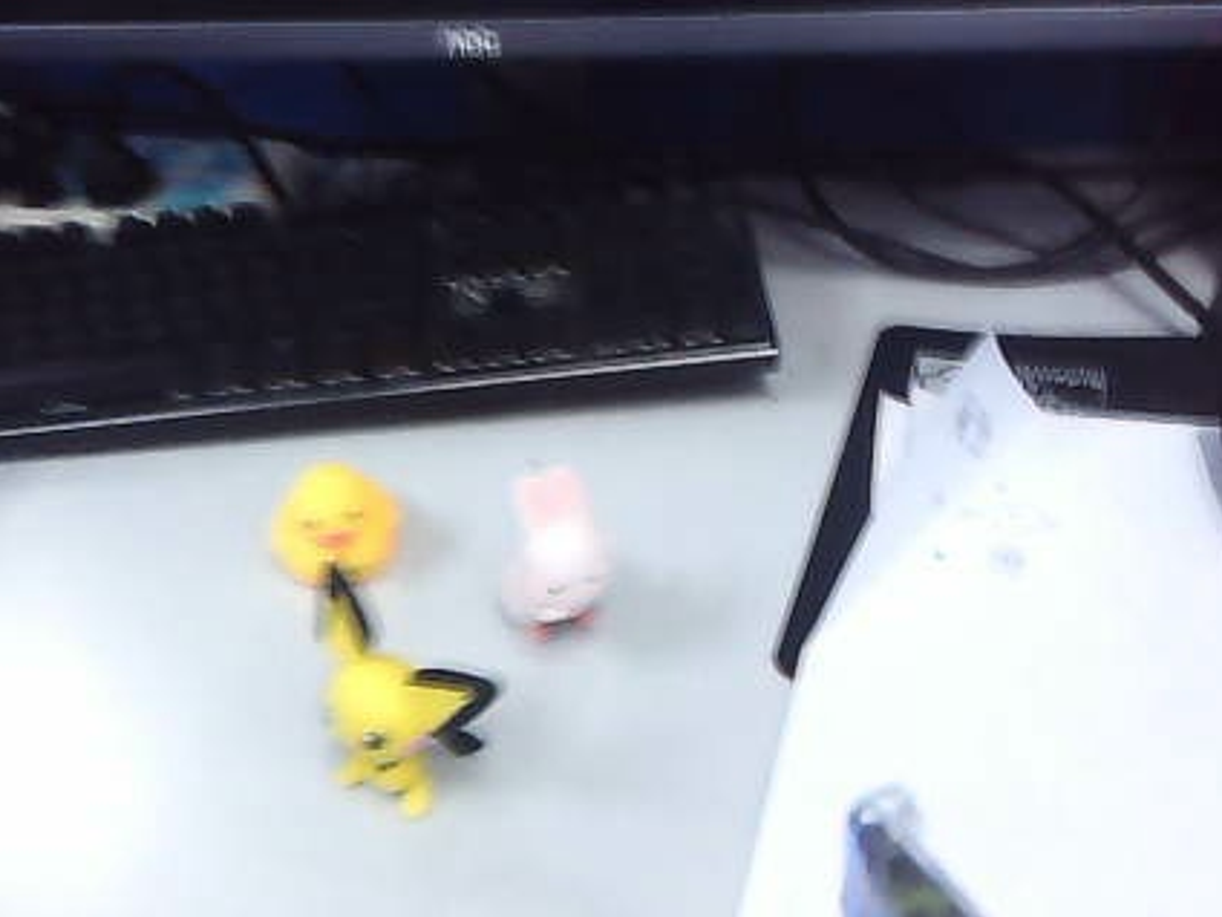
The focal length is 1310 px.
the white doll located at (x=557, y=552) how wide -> 2.9 centimeters
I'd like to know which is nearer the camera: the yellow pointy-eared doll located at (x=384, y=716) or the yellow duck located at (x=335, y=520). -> the yellow pointy-eared doll
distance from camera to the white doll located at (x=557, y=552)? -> 40.1 centimeters
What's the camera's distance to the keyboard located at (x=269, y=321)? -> 55.0 centimeters
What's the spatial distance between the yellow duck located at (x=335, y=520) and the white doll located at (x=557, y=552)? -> 9.3 centimeters
